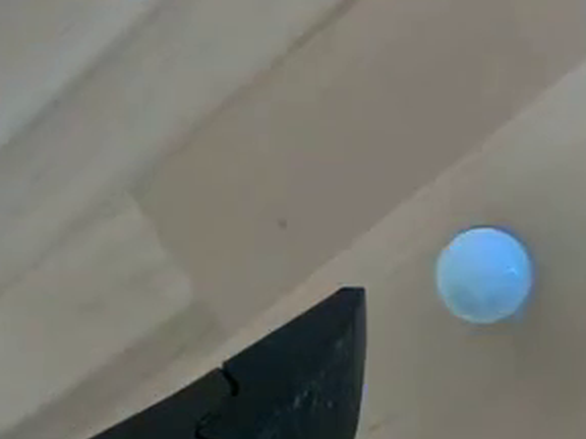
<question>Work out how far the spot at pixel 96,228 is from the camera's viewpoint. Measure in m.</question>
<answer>Maybe 0.179 m.</answer>
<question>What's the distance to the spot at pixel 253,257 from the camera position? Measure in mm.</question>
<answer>Looks like 166 mm.</answer>
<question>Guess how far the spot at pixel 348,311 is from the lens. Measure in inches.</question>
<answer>Somewhere near 3.7 in.</answer>
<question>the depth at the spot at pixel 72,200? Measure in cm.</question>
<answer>18.2 cm.</answer>
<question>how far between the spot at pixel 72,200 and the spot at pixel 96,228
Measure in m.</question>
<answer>Around 0.010 m.</answer>
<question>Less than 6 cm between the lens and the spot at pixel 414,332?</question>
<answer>nope</answer>
